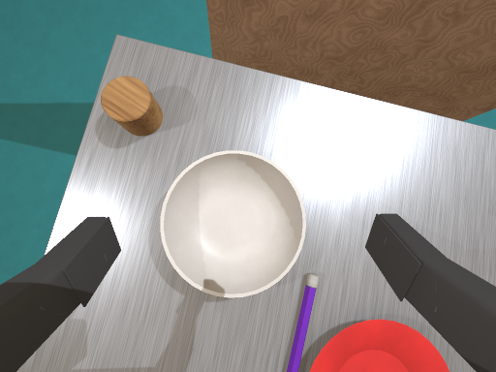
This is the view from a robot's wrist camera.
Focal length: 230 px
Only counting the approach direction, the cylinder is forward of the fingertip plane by 140 mm.
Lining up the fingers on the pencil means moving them 54 mm to the right and 158 mm down.
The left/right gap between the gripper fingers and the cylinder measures 96 mm to the left.
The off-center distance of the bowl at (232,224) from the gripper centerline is 11 mm to the left.
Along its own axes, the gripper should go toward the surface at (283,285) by 38 mm to the right and 138 mm down.
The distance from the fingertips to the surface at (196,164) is 128 mm.
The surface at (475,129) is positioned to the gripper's right.
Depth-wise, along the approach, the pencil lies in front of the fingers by 56 mm.
